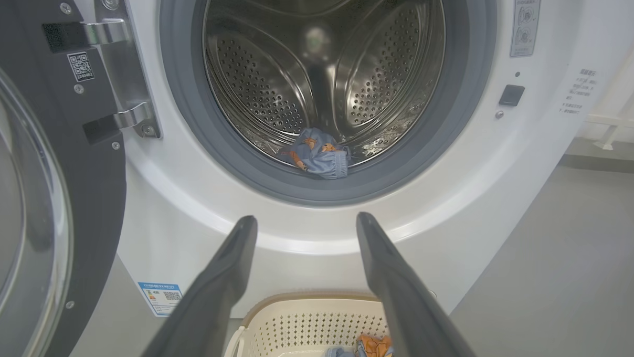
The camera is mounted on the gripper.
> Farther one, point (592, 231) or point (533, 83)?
Point (592, 231)
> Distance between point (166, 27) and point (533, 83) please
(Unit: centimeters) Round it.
39 centimeters
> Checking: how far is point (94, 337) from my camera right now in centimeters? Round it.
45 centimeters
